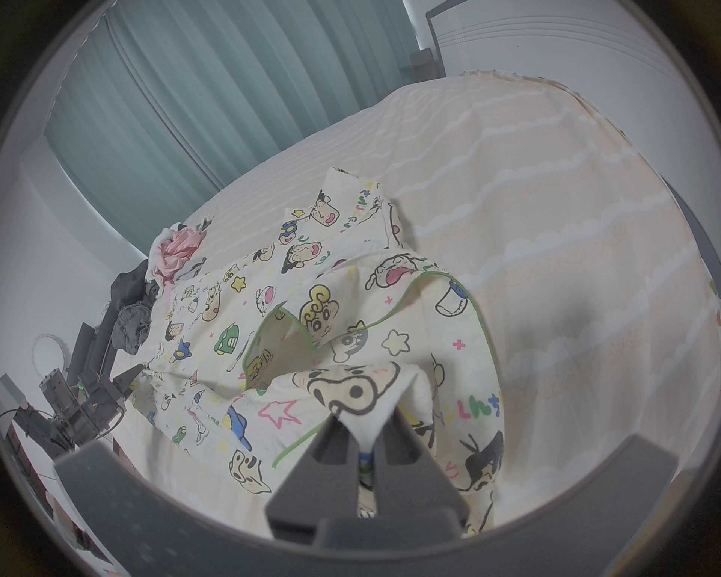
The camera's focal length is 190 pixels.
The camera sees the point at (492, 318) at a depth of 4.7 in.
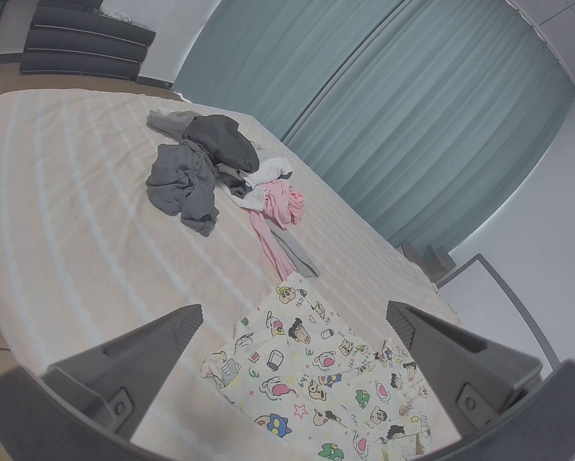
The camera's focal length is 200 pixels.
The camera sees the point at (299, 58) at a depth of 49.0 in.
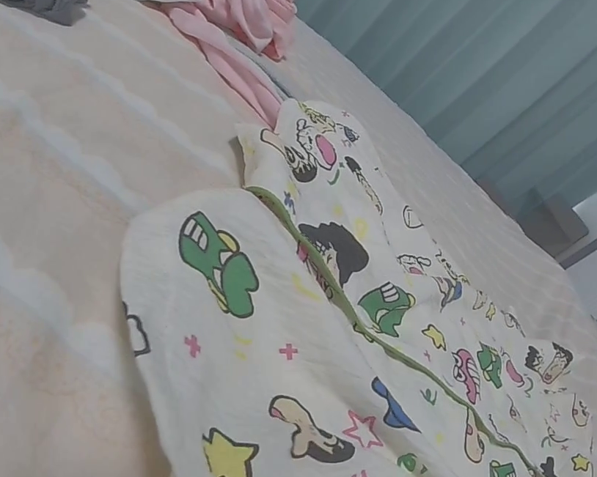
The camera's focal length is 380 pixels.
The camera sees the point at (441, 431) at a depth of 8.4 in.
